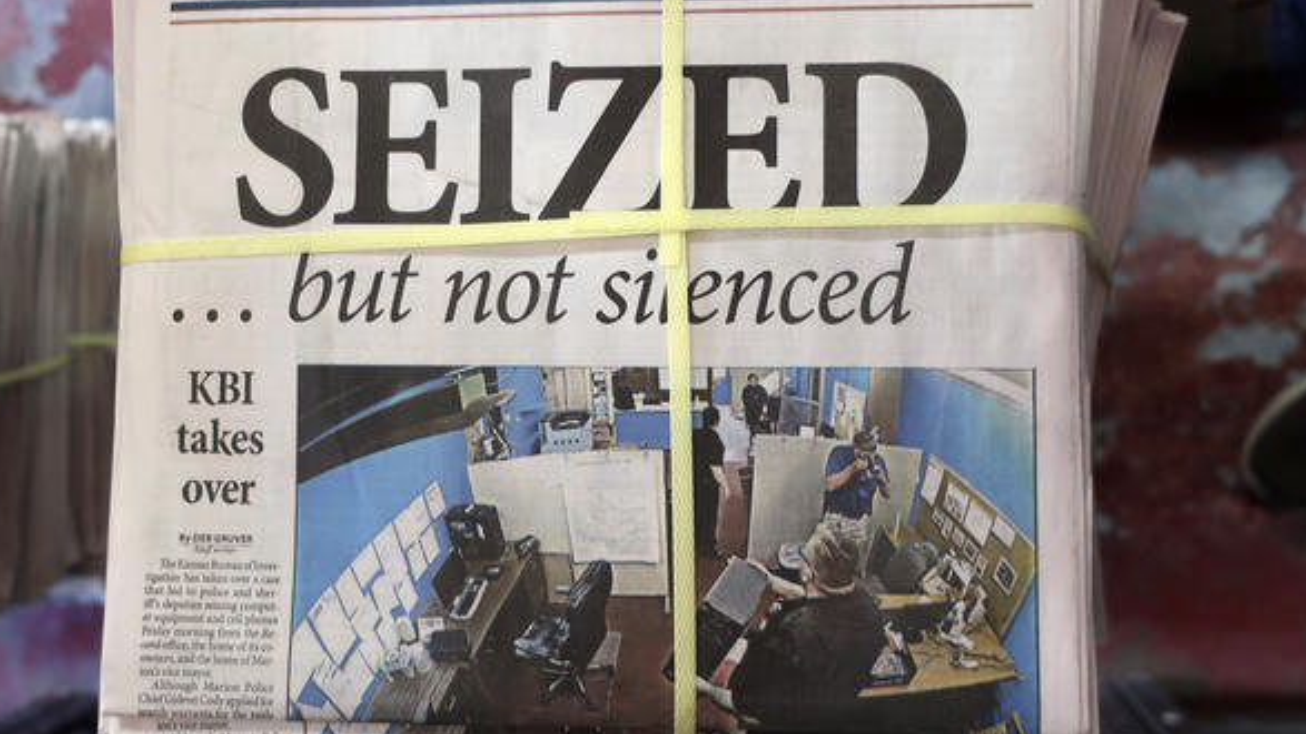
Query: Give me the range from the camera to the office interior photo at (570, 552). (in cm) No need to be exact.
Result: About 51 centimeters
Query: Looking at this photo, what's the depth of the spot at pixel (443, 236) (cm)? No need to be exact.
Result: About 51 centimeters
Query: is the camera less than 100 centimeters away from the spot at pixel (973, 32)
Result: Yes
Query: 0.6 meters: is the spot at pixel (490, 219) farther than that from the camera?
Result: No
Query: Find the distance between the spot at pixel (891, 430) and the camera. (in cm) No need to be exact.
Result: About 50 centimeters
